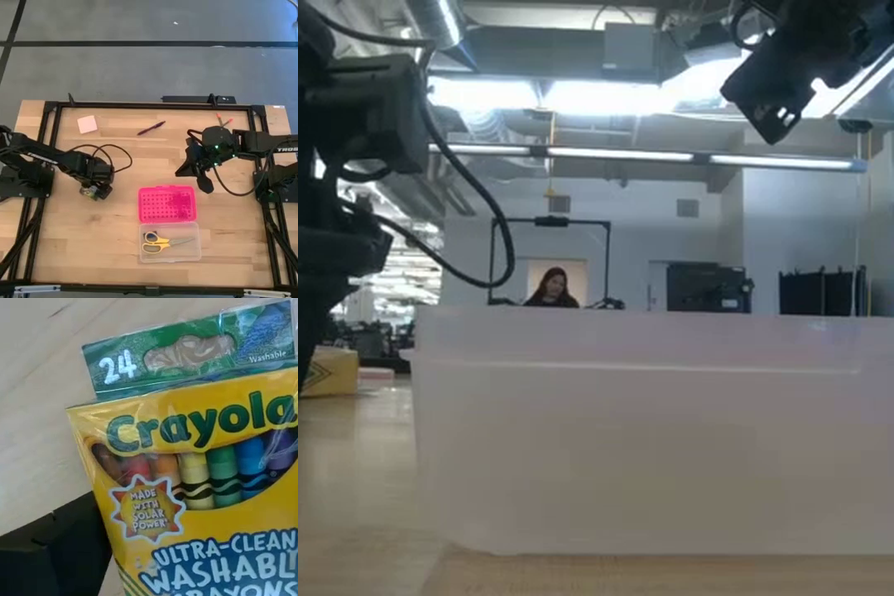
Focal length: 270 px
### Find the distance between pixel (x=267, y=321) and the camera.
9 centimetres

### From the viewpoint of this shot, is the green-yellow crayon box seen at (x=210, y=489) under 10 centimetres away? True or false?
true

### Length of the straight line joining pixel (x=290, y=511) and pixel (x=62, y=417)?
8 centimetres

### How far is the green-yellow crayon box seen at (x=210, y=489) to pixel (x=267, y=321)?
6 centimetres

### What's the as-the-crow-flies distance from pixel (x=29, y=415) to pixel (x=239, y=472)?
8 centimetres

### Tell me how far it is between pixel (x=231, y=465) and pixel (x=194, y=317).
5 centimetres

